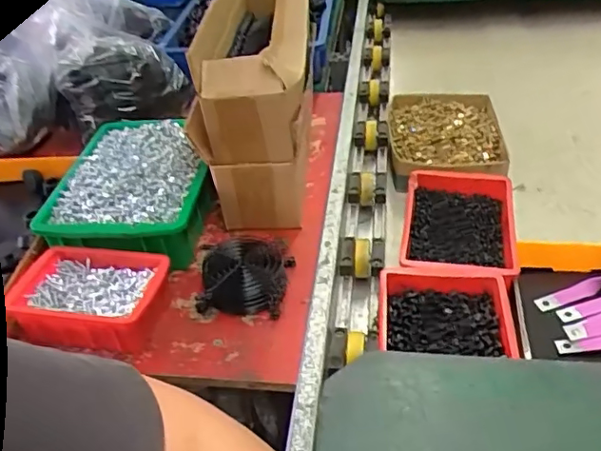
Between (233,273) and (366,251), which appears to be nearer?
(233,273)

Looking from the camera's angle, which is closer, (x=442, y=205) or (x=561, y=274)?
(x=561, y=274)

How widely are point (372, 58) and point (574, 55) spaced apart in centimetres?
43.2

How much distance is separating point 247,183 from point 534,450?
0.395 metres

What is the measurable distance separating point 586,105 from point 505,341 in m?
0.628

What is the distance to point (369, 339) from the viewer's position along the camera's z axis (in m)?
0.589

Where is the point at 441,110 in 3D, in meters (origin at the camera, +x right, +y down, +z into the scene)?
(0.229, -0.186, 0.924)

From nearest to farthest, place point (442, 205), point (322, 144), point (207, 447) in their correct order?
point (207, 447)
point (442, 205)
point (322, 144)

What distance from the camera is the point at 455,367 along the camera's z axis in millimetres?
505

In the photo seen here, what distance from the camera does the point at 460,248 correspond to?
711 mm

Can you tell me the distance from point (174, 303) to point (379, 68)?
26.43 inches

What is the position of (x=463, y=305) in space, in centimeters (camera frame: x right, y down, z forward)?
(17.5, 8.6, 61.2)

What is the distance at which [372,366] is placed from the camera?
1.676 ft

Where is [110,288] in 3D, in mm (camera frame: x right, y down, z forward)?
(-197, 66, 590)

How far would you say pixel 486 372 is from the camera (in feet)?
1.632

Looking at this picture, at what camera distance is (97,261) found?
620mm

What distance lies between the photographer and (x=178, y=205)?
64.2 centimetres

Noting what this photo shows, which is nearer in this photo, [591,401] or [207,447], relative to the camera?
[207,447]

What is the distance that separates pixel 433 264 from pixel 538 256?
144mm

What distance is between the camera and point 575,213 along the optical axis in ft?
2.554

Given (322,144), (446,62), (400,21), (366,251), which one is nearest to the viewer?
(366,251)

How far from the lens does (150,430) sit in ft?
0.982

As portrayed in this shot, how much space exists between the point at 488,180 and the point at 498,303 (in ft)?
0.728
